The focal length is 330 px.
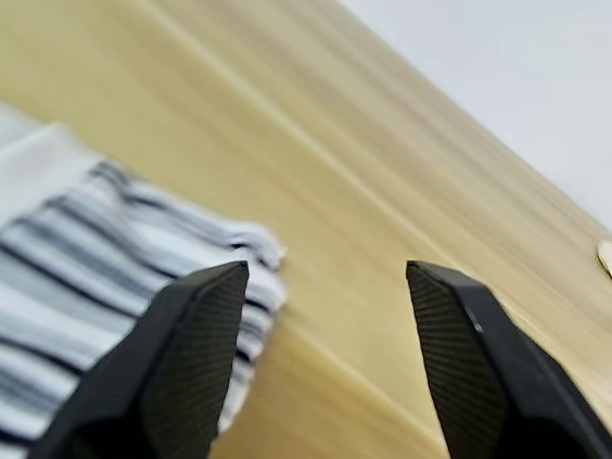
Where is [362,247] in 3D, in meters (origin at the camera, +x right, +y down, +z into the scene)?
(0.036, 0.012, 0.210)

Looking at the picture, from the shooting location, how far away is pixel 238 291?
89mm

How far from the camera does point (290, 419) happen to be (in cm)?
12.3

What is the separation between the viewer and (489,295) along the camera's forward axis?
0.070 meters

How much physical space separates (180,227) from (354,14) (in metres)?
0.455

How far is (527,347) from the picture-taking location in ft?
0.198

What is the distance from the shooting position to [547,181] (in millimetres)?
521

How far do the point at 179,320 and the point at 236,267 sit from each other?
3.1 centimetres

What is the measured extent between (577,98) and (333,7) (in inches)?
13.47

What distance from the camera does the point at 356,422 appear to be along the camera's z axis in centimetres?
13.5

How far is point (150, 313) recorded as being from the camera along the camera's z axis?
6.3 centimetres

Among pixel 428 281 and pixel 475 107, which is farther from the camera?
pixel 475 107

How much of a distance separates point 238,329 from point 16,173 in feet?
0.339

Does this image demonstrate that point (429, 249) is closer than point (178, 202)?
No

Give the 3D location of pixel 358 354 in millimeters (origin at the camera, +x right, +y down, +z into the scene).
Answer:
(25, 60, 156)

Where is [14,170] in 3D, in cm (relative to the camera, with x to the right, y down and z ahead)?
(-10.7, -2.1, 11.9)

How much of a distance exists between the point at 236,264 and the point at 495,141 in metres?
0.534

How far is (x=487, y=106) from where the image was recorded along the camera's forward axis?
1.603ft

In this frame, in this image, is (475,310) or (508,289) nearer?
(475,310)

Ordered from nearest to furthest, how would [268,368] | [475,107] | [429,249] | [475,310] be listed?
[475,310]
[268,368]
[429,249]
[475,107]

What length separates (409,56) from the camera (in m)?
0.481

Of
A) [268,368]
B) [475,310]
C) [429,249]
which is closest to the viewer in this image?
[475,310]
